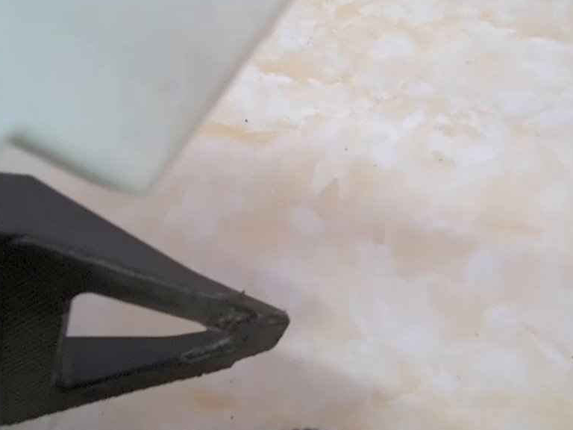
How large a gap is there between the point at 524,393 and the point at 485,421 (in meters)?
0.018

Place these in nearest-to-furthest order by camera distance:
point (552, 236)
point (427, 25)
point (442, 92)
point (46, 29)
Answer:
point (46, 29), point (552, 236), point (442, 92), point (427, 25)

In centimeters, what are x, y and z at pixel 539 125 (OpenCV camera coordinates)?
(12.4, -4.0, 25.1)

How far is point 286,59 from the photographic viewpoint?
296 mm

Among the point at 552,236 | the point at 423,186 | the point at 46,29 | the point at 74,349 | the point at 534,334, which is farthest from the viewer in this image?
the point at 423,186

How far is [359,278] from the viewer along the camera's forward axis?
0.686 ft

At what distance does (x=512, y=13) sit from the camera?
30.4 centimetres

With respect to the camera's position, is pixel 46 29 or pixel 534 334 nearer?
pixel 46 29

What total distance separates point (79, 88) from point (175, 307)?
0.086 meters

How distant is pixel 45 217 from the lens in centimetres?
10.0

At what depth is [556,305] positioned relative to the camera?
0.639ft

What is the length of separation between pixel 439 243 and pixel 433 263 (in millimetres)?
10

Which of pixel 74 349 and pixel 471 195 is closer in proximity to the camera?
pixel 74 349

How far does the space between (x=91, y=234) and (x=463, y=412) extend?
0.139m

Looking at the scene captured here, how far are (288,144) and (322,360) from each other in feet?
0.358

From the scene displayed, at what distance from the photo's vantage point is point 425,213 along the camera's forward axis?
8.88 inches

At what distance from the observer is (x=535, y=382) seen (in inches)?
7.00

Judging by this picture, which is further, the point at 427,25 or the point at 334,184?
the point at 427,25

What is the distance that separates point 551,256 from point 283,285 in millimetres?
112

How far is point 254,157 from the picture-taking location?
0.254m

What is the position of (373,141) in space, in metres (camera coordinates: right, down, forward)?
(0.043, -0.033, 0.253)

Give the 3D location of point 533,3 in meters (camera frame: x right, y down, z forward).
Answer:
(0.145, -0.115, 0.307)

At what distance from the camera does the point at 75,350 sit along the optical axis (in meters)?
0.135
